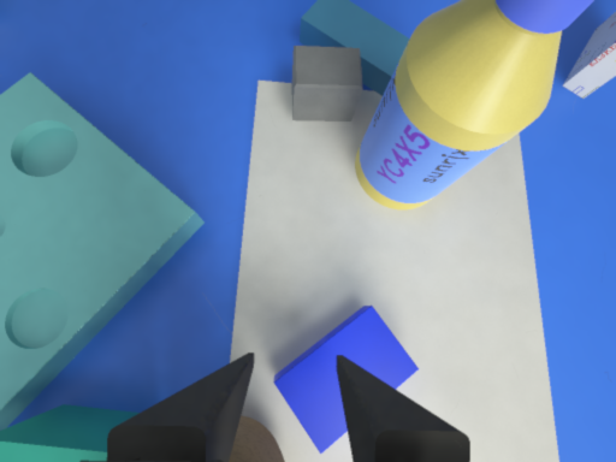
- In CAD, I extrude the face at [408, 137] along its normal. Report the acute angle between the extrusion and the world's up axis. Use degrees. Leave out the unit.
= 90
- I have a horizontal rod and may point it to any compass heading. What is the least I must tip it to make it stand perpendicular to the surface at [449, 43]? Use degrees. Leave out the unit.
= 34
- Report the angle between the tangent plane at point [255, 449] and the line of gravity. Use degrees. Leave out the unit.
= 3
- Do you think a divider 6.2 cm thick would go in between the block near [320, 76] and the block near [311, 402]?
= Yes.
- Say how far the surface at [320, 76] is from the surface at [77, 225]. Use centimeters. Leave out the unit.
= 17.5
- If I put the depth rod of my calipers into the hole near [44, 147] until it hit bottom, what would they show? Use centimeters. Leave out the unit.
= 0.9
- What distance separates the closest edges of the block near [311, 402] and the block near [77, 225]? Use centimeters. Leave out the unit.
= 10.1
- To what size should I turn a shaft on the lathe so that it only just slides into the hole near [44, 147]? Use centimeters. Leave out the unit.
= 3.9
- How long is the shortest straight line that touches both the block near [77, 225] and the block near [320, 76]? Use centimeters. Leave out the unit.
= 9.9
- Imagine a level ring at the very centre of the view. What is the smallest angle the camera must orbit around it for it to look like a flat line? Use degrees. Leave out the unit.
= 75
